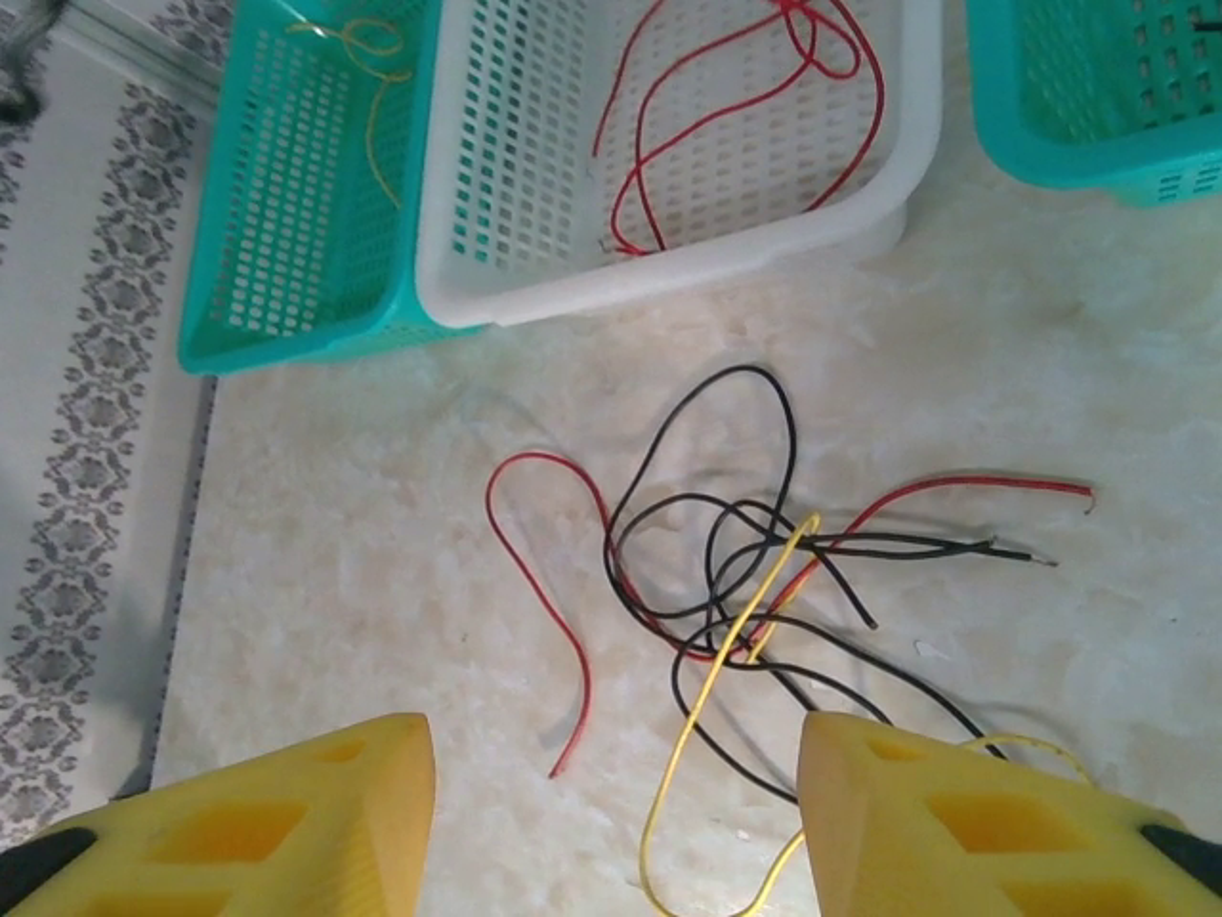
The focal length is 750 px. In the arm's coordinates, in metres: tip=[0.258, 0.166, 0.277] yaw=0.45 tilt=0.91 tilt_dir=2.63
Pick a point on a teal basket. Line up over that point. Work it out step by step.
Teal basket: pixel (1096, 90)
Spot straight below the gripper: (1002, 685)
Gap right in the picture: about 0.069 m
Gap up in the picture: about 0.238 m
Picture right, in the arm's axes = (cos(yaw), sin(yaw)) = (cos(0.45), sin(0.45)) = (0.900, 0.435)
Picture up, in the arm's axes = (-sin(yaw), cos(yaw)) = (-0.435, 0.900)
Move = gap right * picture right + gap up * picture up = 0.069 * (0.900, 0.435) + 0.238 * (-0.435, 0.900) = (-0.041, 0.244) m
Target = tip + move = (0.258, 0.166) + (-0.041, 0.244) = (0.217, 0.410) m
Distance to move = sqrt((-0.041)^2 + 0.244^2) = 0.247 m
Lined up already (within 0.02 m)? 0.247 >= 0.02, so no
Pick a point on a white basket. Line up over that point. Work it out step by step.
White basket: pixel (516, 249)
Spot straight below the gripper: (1002, 685)
Gap right in the picture: about -0.215 m
Gap up in the picture: about 0.243 m
Picture right, in the arm's axes = (cos(yaw), sin(yaw)) = (cos(0.45), sin(0.45)) = (0.900, 0.435)
Picture up, in the arm's axes = (-sin(yaw), cos(yaw)) = (-0.435, 0.900)
Move = gap right * picture right + gap up * picture up = -0.215 * (0.900, 0.435) + 0.243 * (-0.435, 0.900) = (-0.299, 0.125) m
Target = tip + move = (0.258, 0.166) + (-0.299, 0.125) = (-0.041, 0.291) m
Distance to move = sqrt((-0.299)^2 + 0.125^2) = 0.324 m
Lined up already (within 0.02 m)? 0.324 >= 0.02, so no
